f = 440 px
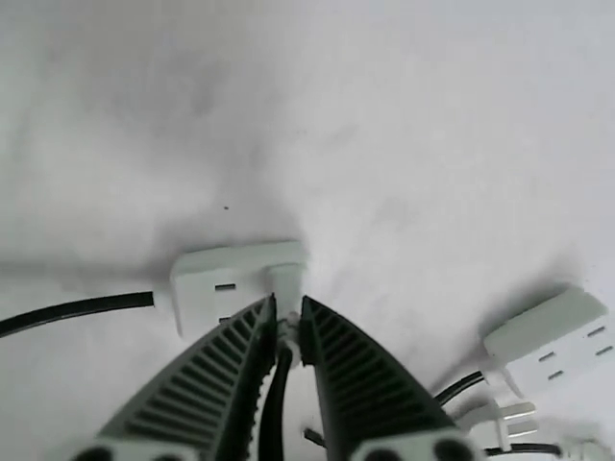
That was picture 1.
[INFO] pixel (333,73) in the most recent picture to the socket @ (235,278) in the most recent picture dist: 7 cm
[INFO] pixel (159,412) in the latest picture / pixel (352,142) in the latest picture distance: 10 cm
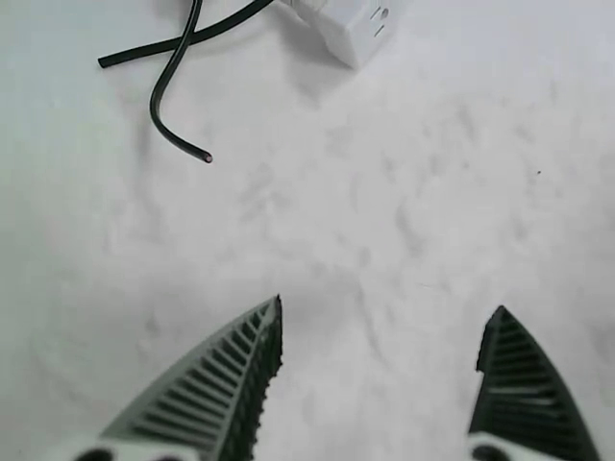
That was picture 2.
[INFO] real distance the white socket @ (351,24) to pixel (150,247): 12 cm
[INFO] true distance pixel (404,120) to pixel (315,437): 14 cm
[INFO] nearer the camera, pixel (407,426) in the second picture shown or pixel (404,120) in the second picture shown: pixel (407,426) in the second picture shown
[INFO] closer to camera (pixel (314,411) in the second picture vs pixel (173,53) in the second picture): pixel (314,411) in the second picture
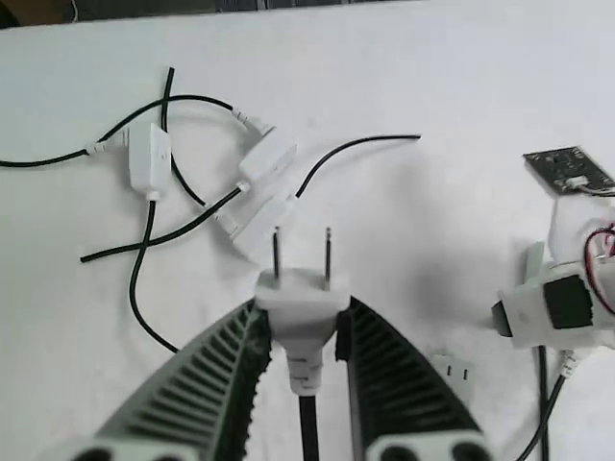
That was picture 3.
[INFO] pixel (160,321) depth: 32 cm
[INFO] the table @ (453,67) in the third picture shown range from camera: 38 cm
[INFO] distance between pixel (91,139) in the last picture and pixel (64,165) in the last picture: 3 cm
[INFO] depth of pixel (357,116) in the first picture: 14 cm
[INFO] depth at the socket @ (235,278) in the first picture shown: 15 cm
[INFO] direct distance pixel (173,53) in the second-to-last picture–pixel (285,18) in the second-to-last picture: 5 cm
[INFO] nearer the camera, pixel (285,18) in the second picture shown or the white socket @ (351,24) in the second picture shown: the white socket @ (351,24) in the second picture shown
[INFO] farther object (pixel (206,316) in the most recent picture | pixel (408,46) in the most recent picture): pixel (408,46) in the most recent picture
